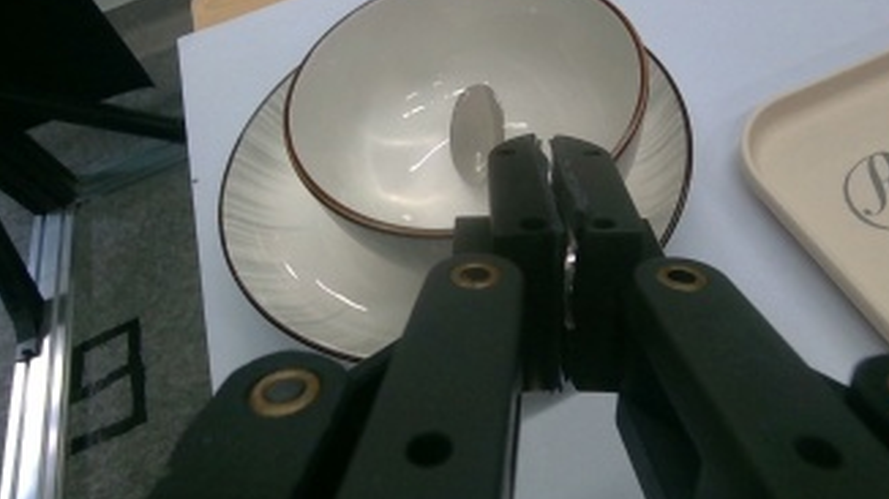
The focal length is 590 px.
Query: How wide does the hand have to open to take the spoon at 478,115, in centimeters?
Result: 1.9 cm
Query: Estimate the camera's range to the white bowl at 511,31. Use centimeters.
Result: 22.2 cm
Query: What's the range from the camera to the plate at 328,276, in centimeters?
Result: 21.9 cm
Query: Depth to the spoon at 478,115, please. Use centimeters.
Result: 21.7 cm
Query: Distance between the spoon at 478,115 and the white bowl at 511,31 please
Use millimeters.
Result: 35 mm
